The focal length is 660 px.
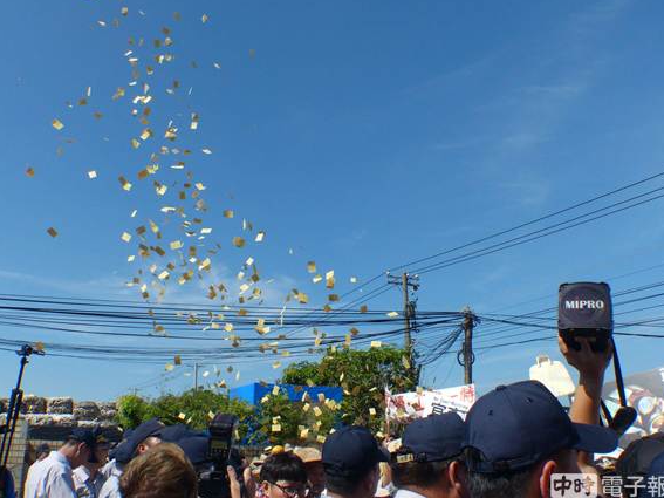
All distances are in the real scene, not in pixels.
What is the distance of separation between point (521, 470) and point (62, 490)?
5492 millimetres

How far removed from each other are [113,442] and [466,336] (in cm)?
1707

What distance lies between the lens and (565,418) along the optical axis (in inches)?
70.6

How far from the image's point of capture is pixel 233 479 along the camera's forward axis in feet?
10.5

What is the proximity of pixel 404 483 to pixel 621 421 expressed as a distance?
36.5 inches

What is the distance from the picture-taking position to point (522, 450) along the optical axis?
67.2 inches

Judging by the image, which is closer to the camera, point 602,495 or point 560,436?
point 560,436

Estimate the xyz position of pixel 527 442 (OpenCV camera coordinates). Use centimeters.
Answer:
(51, 51, 171)

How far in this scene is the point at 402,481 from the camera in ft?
8.85

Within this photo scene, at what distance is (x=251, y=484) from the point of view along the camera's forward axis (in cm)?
357

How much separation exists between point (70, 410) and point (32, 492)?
43.3 ft

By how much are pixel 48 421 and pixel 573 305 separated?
1599cm

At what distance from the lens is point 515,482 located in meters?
1.72

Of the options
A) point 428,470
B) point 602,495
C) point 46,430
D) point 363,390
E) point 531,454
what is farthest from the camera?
point 363,390

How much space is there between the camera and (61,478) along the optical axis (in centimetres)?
602

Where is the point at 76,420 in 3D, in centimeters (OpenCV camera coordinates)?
(-675, 453, 1719)

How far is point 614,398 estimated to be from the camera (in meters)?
8.55

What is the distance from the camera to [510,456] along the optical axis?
5.61 feet

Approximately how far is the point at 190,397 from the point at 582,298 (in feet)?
79.6

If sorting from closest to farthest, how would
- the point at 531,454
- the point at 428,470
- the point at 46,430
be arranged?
1. the point at 531,454
2. the point at 428,470
3. the point at 46,430

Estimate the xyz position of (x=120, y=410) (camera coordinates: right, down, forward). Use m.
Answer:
(-7.20, 5.50, 22.12)

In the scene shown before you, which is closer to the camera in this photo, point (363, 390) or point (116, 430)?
point (116, 430)

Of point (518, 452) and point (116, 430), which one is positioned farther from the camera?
point (116, 430)
